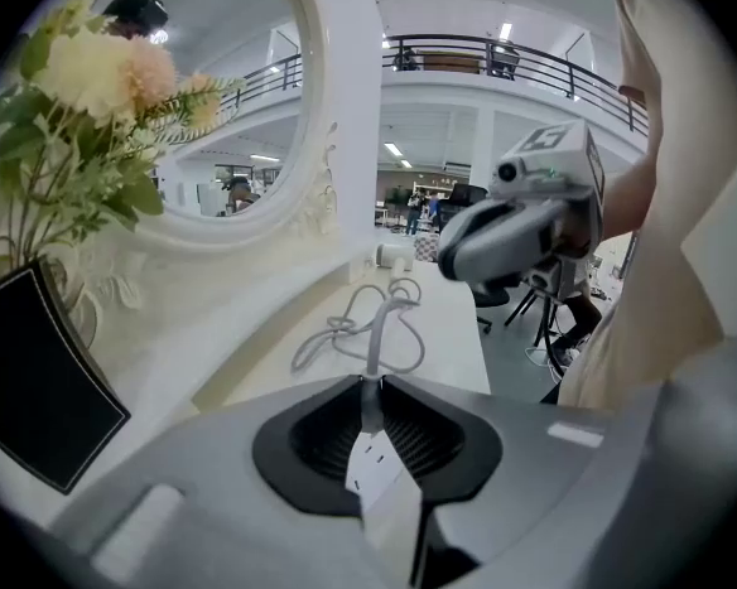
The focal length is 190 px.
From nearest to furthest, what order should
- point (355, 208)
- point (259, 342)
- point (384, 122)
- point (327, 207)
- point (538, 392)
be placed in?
point (259, 342), point (327, 207), point (355, 208), point (538, 392), point (384, 122)

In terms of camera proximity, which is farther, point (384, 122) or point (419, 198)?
point (419, 198)

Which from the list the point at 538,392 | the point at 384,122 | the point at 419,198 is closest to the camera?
the point at 538,392

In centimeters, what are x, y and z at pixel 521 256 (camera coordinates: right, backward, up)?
(9.7, -10.0, 2.3)

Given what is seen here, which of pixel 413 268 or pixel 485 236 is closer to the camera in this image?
pixel 485 236

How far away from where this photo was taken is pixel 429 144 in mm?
3760

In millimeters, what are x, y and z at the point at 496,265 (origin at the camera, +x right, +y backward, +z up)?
(79, -103, 17)

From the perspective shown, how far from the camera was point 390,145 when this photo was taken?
3923 mm

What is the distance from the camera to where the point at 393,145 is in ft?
12.847

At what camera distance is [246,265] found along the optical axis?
285mm

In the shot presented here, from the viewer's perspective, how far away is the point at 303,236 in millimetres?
435

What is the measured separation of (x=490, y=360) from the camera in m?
1.303

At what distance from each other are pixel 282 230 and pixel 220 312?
0.691 feet

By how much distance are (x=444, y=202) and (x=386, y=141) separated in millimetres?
3884

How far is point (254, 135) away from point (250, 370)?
0.407m

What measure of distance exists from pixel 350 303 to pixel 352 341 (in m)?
0.116

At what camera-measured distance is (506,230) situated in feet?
0.324

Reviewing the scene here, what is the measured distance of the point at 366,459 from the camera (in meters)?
0.140

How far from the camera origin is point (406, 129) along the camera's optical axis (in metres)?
3.127

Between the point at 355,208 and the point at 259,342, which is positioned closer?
the point at 259,342

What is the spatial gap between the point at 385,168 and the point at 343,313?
533.2 centimetres

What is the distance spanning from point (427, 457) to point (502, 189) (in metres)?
0.205

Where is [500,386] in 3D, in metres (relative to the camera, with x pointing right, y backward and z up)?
(0.899, -1.091, -0.647)
